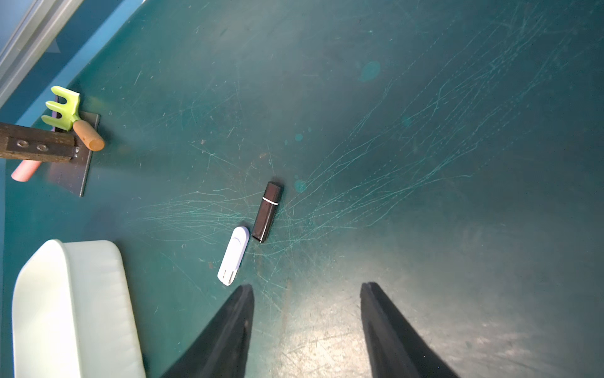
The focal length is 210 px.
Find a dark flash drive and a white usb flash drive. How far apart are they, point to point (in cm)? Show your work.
Dark flash drive: at (271, 197), depth ≈ 21.4 cm
White usb flash drive: at (237, 243), depth ≈ 22.7 cm
Difference across the image ≈ 6.0 cm
Depth difference = 22.7 - 21.4 = 1.3 cm
Total distance = sqrt(difference across the image^2 + depth difference^2) = sqrt(6.0^2 + 1.3^2) = 6.1 cm
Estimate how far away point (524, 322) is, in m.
0.137
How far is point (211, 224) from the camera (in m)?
0.254
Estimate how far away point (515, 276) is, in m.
0.141
